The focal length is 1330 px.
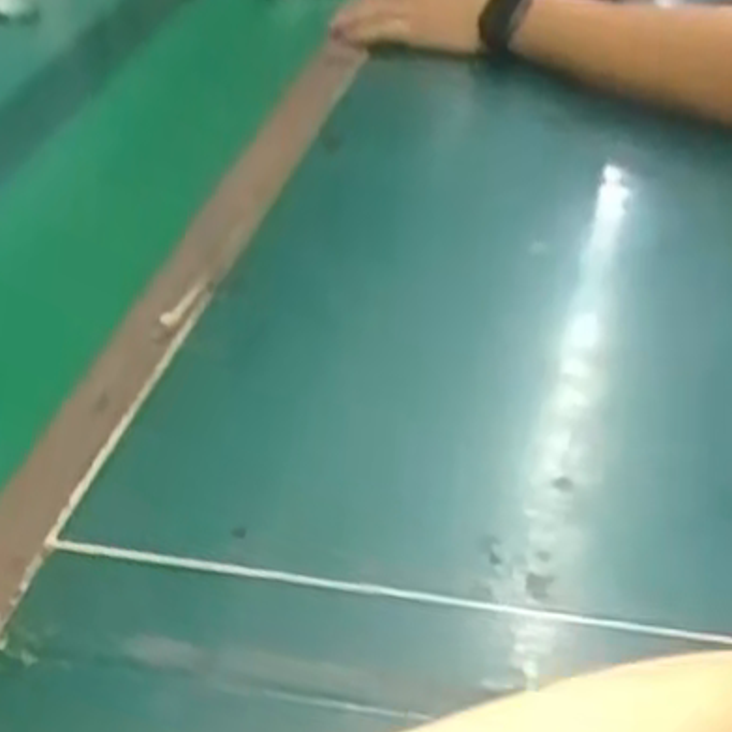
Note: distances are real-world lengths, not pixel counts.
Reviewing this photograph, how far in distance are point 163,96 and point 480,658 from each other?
31.64 inches

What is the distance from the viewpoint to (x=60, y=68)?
1293 mm

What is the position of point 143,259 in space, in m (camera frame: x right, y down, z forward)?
(-0.201, -0.095, 1.210)

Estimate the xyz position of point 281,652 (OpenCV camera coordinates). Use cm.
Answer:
(-3.5, 11.7, 53.7)

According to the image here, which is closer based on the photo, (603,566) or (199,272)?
(603,566)

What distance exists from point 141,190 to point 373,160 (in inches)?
13.91

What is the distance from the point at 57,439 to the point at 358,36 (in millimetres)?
553

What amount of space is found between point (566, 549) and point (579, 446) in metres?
0.089

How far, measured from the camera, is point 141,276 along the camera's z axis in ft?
3.989

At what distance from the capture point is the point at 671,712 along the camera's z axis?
1.163ft

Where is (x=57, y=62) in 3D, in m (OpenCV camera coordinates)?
(-0.294, -0.287, 1.297)

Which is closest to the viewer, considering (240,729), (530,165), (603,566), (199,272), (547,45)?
(240,729)

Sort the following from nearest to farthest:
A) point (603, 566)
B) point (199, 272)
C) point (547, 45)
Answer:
point (603, 566)
point (199, 272)
point (547, 45)

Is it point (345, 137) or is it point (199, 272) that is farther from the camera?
point (345, 137)

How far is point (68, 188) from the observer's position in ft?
3.977

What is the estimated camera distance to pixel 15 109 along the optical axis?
4.030 ft

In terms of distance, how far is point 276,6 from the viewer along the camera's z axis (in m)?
1.192

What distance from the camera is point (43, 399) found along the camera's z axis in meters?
1.177

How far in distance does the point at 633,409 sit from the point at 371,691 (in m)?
0.333

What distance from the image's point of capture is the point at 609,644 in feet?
1.774

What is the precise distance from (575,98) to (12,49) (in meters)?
0.511

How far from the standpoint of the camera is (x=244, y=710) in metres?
0.517

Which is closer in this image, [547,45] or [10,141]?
[547,45]
